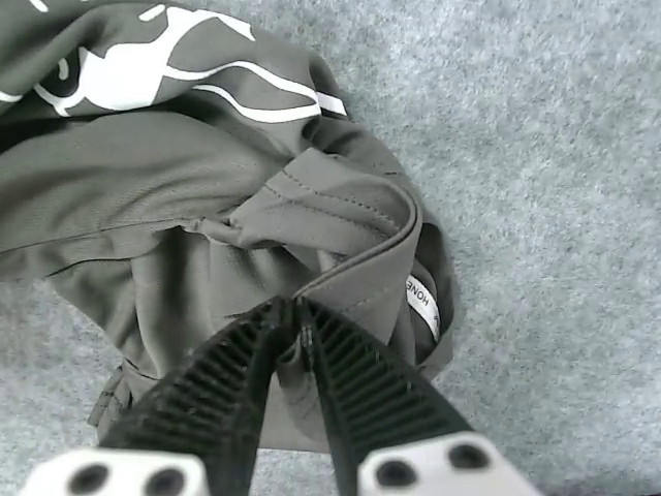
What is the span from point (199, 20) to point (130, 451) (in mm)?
130

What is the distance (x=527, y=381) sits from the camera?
22.5cm

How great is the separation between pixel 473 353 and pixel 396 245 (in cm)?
10.3

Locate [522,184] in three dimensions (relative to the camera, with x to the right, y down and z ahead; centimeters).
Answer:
(7.8, -2.3, 18.5)

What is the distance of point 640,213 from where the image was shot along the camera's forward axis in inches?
7.41

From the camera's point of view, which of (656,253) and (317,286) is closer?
(317,286)

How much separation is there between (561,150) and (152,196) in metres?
0.155

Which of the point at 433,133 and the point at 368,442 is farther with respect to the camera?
the point at 433,133

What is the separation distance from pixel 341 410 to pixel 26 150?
14.9cm

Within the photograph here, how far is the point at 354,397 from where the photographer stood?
0.096 meters

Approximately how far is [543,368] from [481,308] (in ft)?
0.152

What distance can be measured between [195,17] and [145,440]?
0.130 meters

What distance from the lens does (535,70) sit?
6.59 inches

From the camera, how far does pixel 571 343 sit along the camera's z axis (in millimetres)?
215

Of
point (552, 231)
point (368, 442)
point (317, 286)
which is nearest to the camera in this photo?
point (368, 442)

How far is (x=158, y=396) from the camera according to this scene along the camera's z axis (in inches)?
3.58

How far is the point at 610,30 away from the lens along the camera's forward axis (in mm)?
161

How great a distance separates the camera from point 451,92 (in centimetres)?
17.1

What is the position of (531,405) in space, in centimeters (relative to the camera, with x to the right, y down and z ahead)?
(10.2, 8.0, 23.1)

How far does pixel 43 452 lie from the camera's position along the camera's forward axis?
25.5 cm

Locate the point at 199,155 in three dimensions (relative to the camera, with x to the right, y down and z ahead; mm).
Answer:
(-44, -31, 166)

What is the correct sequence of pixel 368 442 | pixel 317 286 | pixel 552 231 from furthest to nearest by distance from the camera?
1. pixel 552 231
2. pixel 317 286
3. pixel 368 442

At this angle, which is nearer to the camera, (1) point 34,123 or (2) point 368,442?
(2) point 368,442
